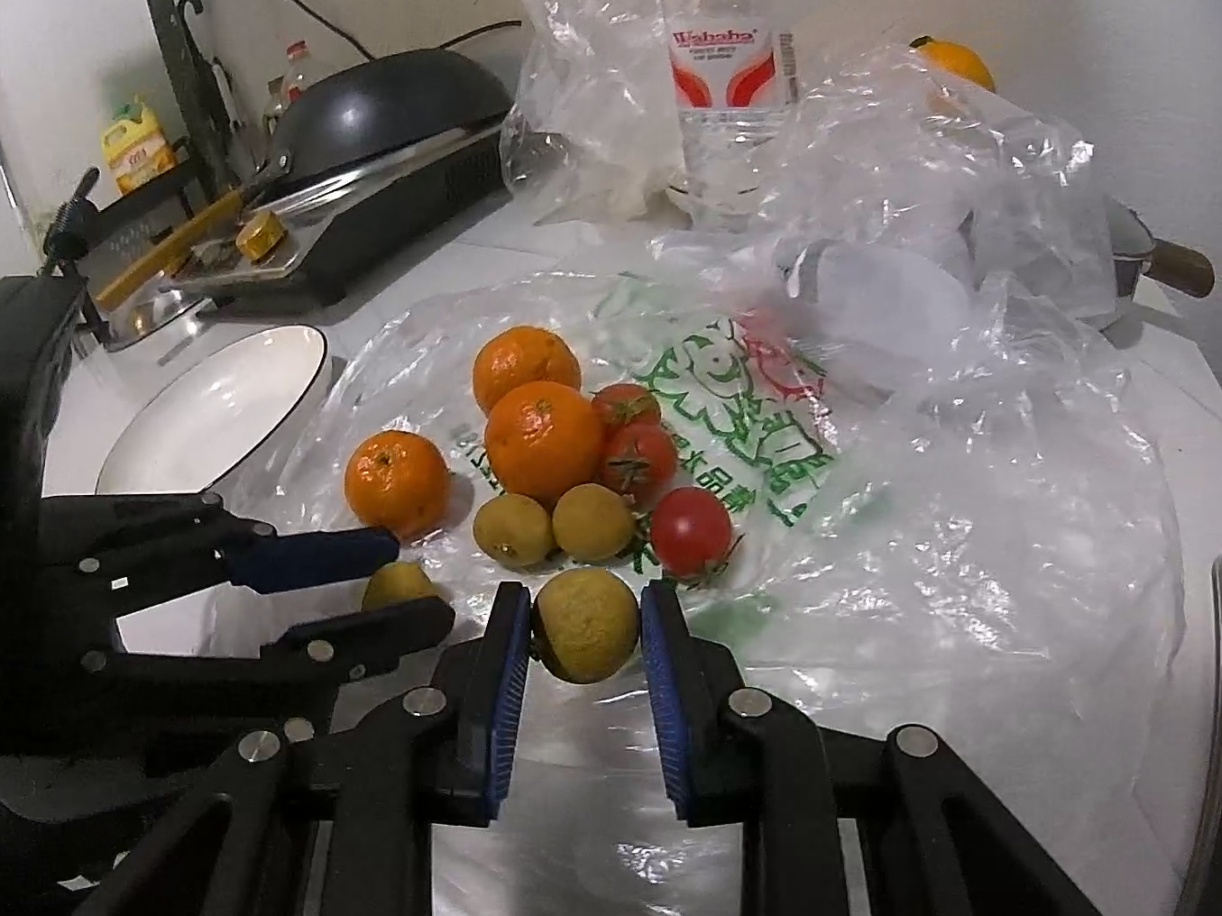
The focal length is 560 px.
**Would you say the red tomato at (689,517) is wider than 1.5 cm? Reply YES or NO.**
YES.

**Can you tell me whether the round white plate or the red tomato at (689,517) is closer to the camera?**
The red tomato.

